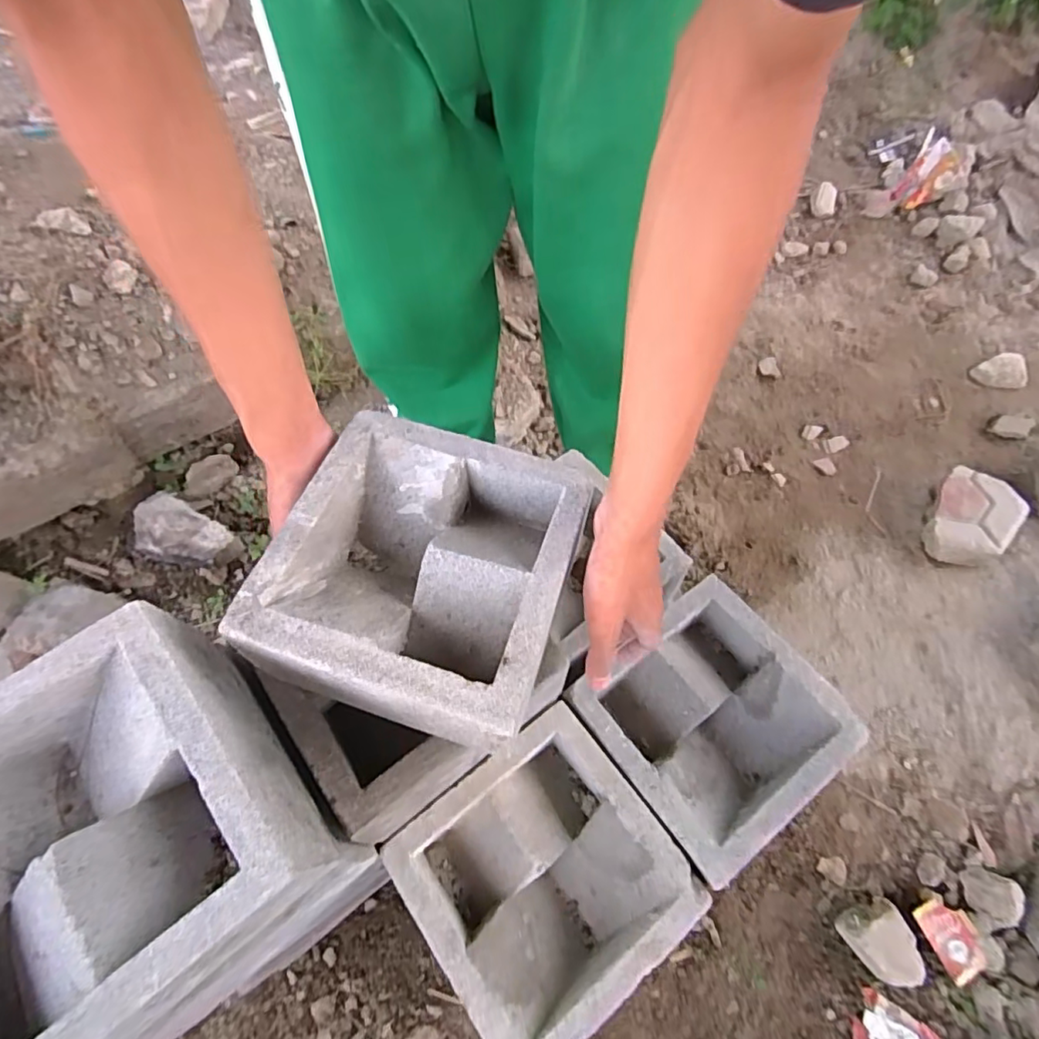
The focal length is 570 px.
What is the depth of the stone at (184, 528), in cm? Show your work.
Edges: (137, 505), (221, 557)
Physical size ≈ 16.8 cm
Size in the image = √((221 − 137)² + (557 − 505)²) = 99 px
Distance from the camera = focal length × physical size / size in the image = 570 × 16.8 / 99 = 96.7 cm
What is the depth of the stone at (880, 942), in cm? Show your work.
Edges: (857, 905), (913, 988)
Physical size ≈ 12.7 cm
Size in the image = √((913 − 857)² + (988 − 905)²) = 100 px
Distance from the camera = focal length × physical size / size in the image = 570 × 12.7 / 100 = 72.4 cm
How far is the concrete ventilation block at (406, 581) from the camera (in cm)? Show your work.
Edges: (229, 609), (534, 711)
Physical size ≈ 23.3 cm
Size in the image = √((534 − 229)² + (711 − 609)²) = 322 px
Distance from the camera = focal length × physical size / size in the image = 570 × 23.3 / 322 = 41.2 cm
